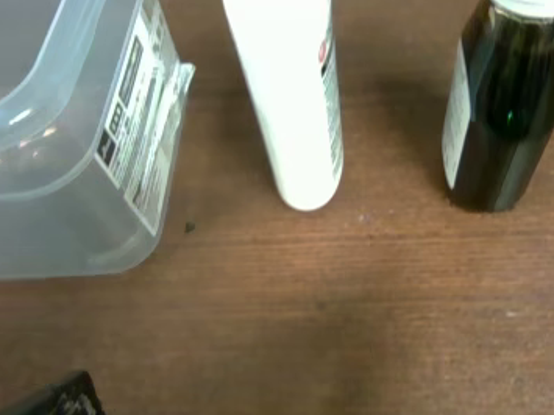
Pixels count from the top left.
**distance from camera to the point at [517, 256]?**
That's 19.0cm.

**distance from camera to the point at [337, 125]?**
That's 18.4cm.

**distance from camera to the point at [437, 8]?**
That's 27.0cm.

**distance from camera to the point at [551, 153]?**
That's 21.1cm.

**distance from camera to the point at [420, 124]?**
That's 23.1cm.

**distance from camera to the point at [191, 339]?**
That's 19.7cm.

